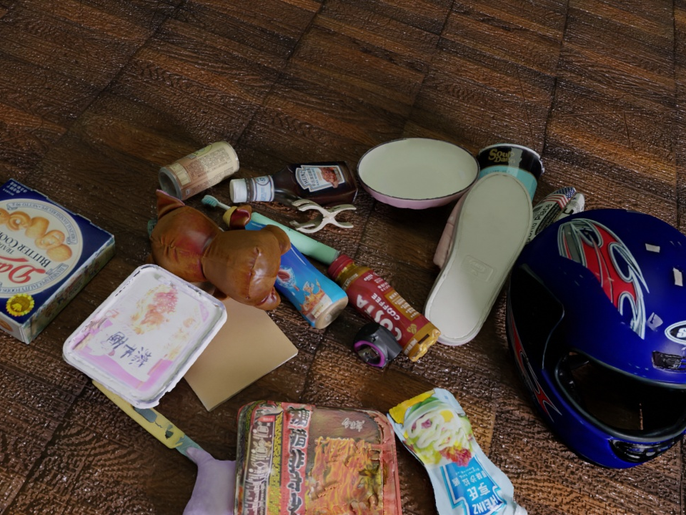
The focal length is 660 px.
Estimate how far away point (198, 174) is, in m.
0.974
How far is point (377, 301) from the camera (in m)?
0.882
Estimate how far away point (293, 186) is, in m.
1.003
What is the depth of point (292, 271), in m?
0.890
